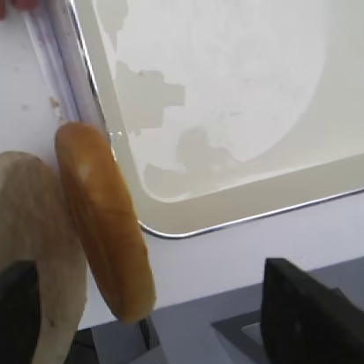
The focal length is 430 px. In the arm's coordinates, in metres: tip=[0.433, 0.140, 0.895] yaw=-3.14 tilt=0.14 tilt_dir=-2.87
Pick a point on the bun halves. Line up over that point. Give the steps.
Bun halves: at (55, 252)
Spot straight below the gripper: (139, 244)
Offset right in the picture ≈ -0.033 m
Offset up in the picture ≈ -0.023 m
Picture right, in the arm's axes = (cos(yaw), sin(yaw)) = (cos(-3.14), sin(-3.14)) = (-1.000, -0.002)
Picture up, in the arm's axes = (-sin(yaw), cos(yaw)) = (0.002, -1.000)
Move = offset right × picture right + offset up × picture up = -0.033 × (-1.000, -0.002) + (-0.023) × (0.002, -1.000) = (0.033, 0.023) m
New position = tip + move = (0.433, 0.140) + (0.033, 0.023) = (0.466, 0.163) m
Length of the move = √(0.033² + 0.023²) = 0.040 m
Lined up already (within 0.02 m)? 0.040 ≥ 0.02, so no
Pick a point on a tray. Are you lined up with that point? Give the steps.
Tray: at (262, 213)
Spot straight below the gripper: (139, 244)
Offset right in the picture ≈ 0.073 m
Offset up in the picture ≈ -0.020 m, after correcting for the viewing angle (in raw pixels, the point is above the landing spot)
Picture right, in the arm's axes = (cos(yaw), sin(yaw)) = (cos(-3.14), sin(-3.14)) = (-1.000, -0.002)
Picture up, in the arm's axes = (-sin(yaw), cos(yaw)) = (0.002, -1.000)
Move = offset right × picture right + offset up × picture up = 0.073 × (-1.000, -0.002) + (-0.020) × (0.002, -1.000) = (-0.073, 0.020) m
New position = tip + move = (0.433, 0.140) + (-0.073, 0.020) = (0.360, 0.160) m
Length of the move = √((-0.073)² + 0.020²) = 0.076 m
Lined up (within 0.02 m)? 0.076 ≥ 0.02, so no
